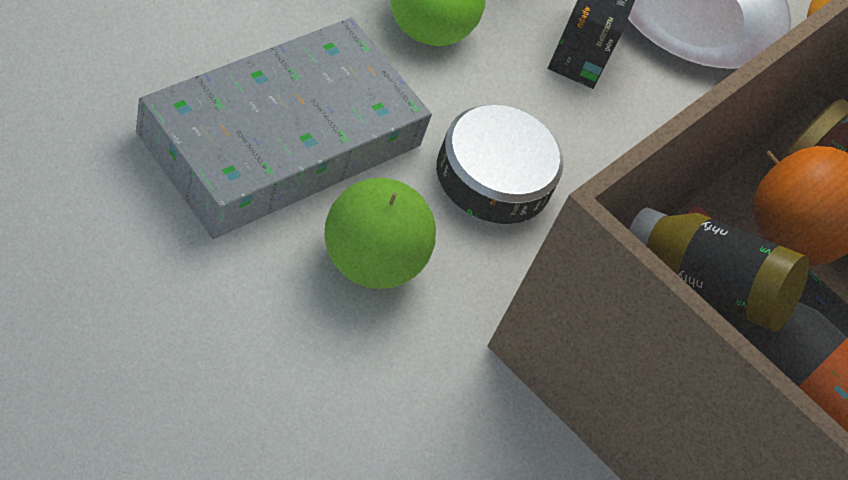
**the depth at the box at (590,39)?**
100.2 centimeters

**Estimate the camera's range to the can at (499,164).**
92.9 centimeters

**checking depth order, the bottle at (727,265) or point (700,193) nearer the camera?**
the bottle at (727,265)

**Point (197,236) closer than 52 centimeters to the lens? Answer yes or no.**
no

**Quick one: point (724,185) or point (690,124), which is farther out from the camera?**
point (724,185)

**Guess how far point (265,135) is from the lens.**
89.3 centimeters

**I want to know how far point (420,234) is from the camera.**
85.2 centimeters

